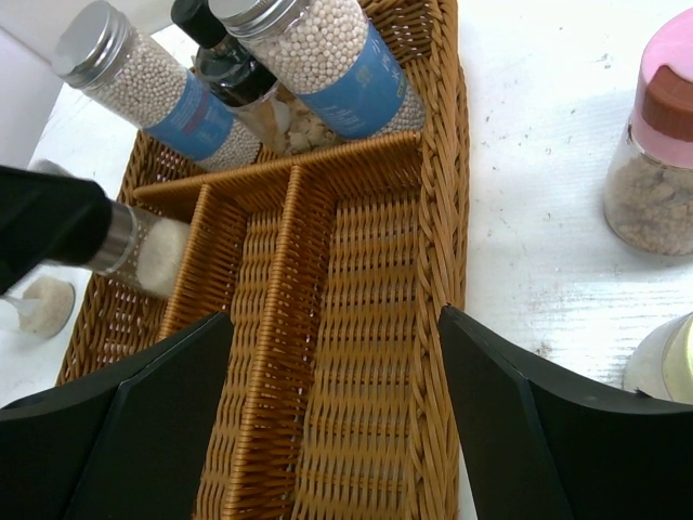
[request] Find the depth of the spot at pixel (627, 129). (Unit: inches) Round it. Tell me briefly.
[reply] From where the picture was taken, the spot at pixel (627, 129) is about 7 in away.
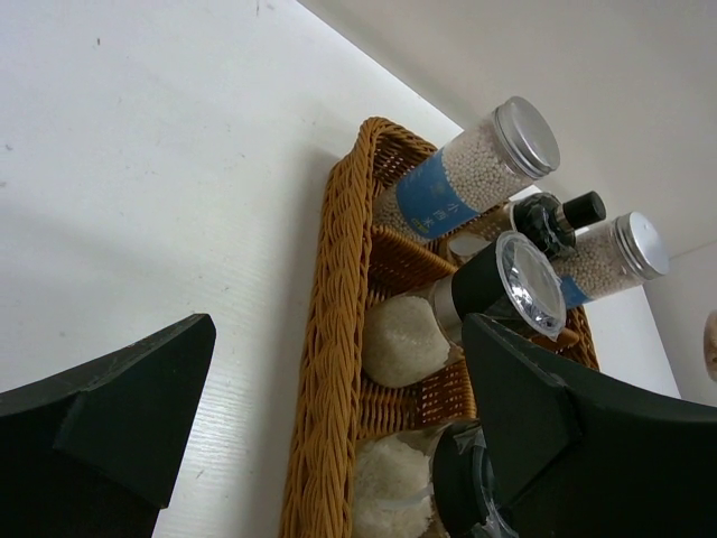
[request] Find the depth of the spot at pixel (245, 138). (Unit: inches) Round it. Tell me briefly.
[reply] From where the picture was taken, the spot at pixel (245, 138) is about 14 in away.
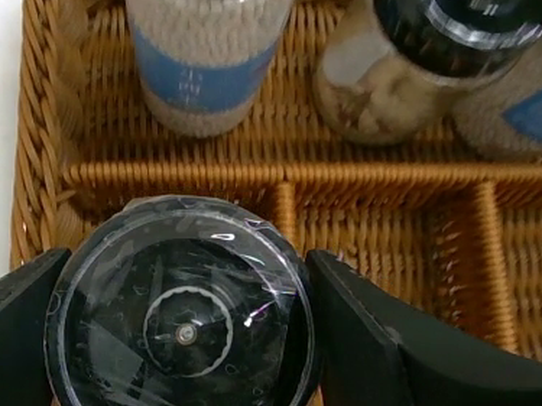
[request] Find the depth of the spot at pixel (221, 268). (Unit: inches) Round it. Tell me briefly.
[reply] From where the picture was taken, the spot at pixel (221, 268) is about 5 in away.
